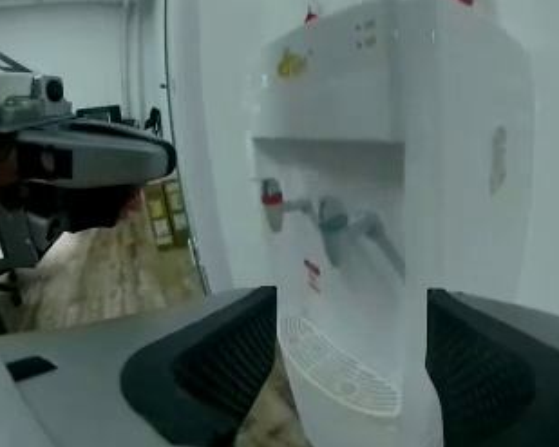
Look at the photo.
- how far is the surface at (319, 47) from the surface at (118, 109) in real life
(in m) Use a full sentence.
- Measured point to point, the surface at (118, 109) and the surface at (319, 47) are 4.318 meters apart.
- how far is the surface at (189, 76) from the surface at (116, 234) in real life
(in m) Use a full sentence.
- Measured point to point, the surface at (116, 234) and the surface at (189, 76) are 2.029 meters apart.
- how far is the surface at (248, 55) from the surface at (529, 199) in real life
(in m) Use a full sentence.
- Measured point to point, the surface at (529, 199) and the surface at (248, 55) are 0.821 meters apart.
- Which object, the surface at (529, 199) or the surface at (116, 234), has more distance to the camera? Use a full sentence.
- Of the two, the surface at (529, 199) and the surface at (116, 234), the farther is the surface at (116, 234).
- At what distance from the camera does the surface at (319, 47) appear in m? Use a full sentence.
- The surface at (319, 47) appears at a camera distance of 0.198 meters.
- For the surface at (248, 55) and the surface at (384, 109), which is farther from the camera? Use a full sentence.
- In this photo, of the surface at (248, 55) and the surface at (384, 109), the more distant one is the surface at (248, 55).
